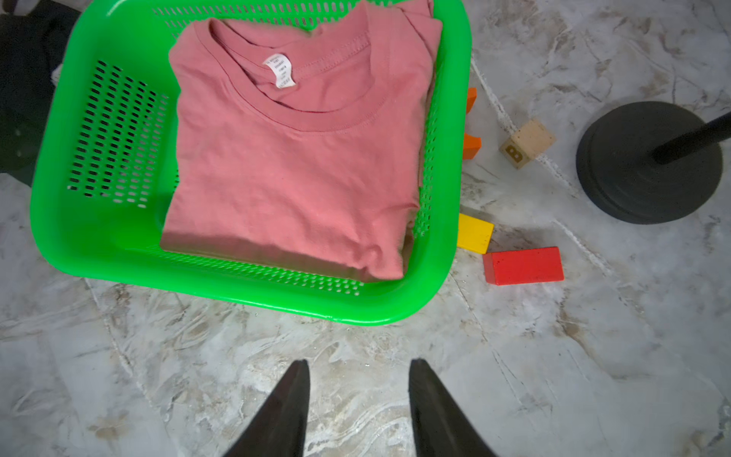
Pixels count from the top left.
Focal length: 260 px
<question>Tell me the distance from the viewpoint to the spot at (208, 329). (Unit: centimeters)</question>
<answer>29.8</answer>
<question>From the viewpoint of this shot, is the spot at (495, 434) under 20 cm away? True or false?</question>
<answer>False</answer>
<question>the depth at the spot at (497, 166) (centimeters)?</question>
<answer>27.3</answer>
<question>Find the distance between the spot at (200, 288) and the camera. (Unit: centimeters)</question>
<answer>19.7</answer>
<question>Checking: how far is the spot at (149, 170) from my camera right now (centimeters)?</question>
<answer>31.0</answer>
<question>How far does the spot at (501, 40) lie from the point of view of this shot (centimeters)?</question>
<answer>28.9</answer>
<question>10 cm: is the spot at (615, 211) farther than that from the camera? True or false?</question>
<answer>True</answer>
